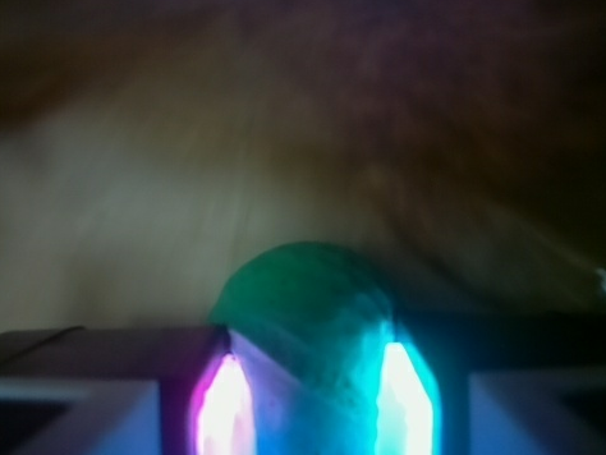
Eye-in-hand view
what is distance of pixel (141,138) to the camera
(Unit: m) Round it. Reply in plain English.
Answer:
Seen from the camera, pixel (141,138) lies at a depth of 0.09m.
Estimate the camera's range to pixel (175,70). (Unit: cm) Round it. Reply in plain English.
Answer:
From the lens, pixel (175,70) is about 9cm away.
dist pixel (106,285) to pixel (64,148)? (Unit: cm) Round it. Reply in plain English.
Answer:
The distance from pixel (106,285) to pixel (64,148) is 3cm.
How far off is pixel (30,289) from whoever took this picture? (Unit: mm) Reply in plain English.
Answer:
In this image, the depth of pixel (30,289) is roughly 84mm.
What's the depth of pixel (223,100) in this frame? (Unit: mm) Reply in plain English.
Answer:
Pixel (223,100) lies at roughly 93mm from the camera.
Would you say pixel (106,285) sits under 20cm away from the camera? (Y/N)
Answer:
Y
